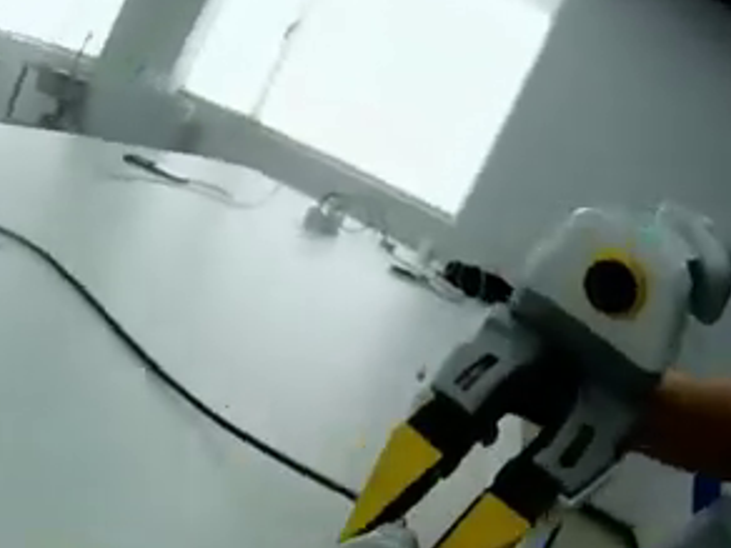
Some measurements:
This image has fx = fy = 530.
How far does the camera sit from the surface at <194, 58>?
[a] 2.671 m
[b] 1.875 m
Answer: [a]
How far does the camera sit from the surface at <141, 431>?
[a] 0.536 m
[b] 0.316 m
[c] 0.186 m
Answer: [b]
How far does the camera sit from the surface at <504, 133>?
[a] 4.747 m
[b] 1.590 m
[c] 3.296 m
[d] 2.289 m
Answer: [d]
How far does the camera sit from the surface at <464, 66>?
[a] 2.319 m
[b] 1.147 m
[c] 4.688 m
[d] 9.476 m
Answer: [a]
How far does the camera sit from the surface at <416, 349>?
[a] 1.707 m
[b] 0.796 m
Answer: [b]
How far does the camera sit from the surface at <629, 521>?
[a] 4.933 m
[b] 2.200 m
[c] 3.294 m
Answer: [b]
